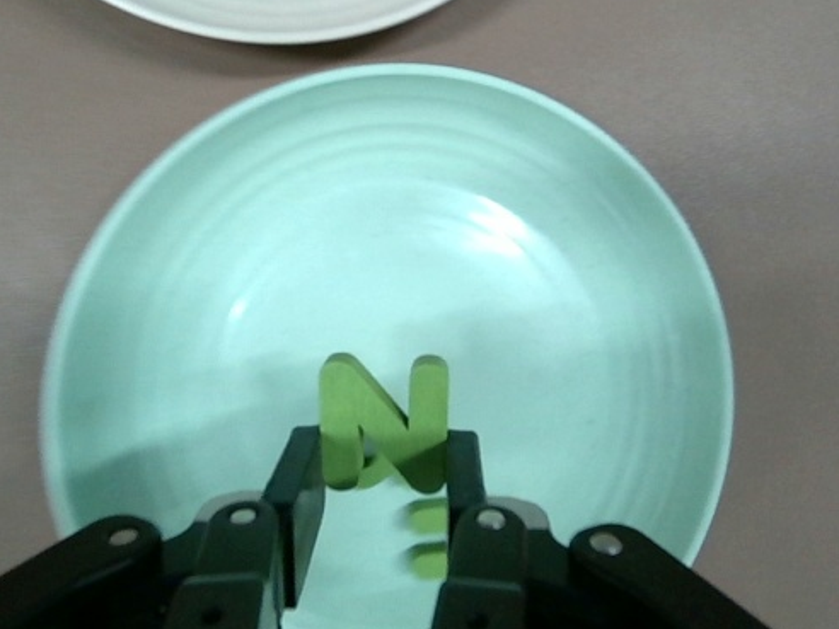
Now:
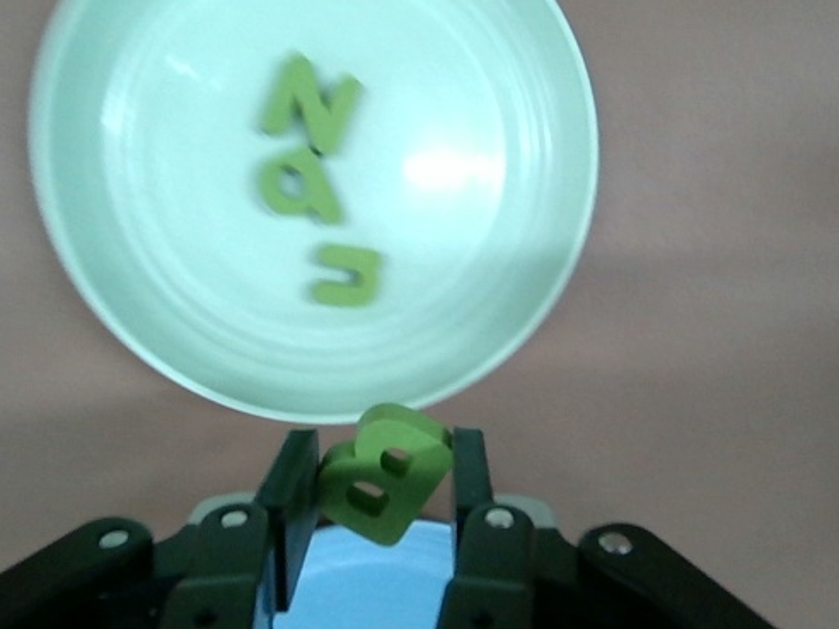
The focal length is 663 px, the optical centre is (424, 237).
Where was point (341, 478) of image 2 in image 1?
moved
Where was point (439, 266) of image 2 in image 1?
[555, 493]
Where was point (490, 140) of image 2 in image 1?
[585, 327]
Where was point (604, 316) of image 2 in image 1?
[768, 490]
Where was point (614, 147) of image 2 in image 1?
[738, 283]
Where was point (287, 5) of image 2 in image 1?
[308, 237]
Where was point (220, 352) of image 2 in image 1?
out of view
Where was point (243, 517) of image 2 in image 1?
on the gripper
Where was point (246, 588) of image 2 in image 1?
on the gripper
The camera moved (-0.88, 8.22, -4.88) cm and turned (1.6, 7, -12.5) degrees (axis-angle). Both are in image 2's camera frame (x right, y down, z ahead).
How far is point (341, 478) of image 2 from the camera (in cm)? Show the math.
Same point in image 1: it moved, so can't triangulate
Estimated depth ~ 15.4 cm
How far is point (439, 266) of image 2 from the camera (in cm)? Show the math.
Same point in image 1: (555, 493)
Lens distortion: small
Without the rotation = (555, 493) rotated by (-1.6, -7, 12.5) degrees = (414, 525)
Shift in y = 525 - 266 = 259 px
Pixels from centre = 525 - 237 = 288 px
Depth = (focal length * move down - pixels from centre * move ahead) / shift = (663 * 8.22 - 288 * (-4.88)) / 259 = (5449.86 - (-1405.44)) / 259 = 6855.3 / 259 = 26.5 cm
